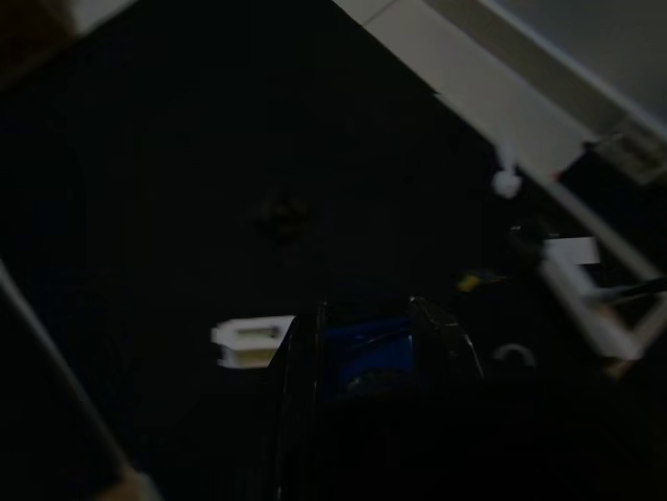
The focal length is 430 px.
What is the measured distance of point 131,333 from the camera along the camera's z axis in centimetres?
75.8

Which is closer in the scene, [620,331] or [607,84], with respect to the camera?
[620,331]

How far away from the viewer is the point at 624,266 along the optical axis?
742mm

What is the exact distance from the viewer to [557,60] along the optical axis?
77.8 centimetres

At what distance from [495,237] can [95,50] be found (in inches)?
36.89

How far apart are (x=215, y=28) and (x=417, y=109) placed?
48.6cm

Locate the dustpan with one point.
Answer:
(365, 350)

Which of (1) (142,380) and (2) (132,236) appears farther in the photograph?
(2) (132,236)

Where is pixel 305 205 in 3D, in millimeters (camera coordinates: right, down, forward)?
(-58, -81, 784)

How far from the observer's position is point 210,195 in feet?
2.695

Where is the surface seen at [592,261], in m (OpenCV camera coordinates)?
(0.449, 0.022, 0.746)

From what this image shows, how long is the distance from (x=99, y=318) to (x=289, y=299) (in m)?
0.348

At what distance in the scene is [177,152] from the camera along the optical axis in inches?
33.57

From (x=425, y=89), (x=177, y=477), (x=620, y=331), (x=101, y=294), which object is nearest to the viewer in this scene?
(x=620, y=331)

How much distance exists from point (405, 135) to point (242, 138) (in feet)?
1.071

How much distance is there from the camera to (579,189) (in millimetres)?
789

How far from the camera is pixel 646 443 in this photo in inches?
3.11

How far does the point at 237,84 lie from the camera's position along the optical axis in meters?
0.894
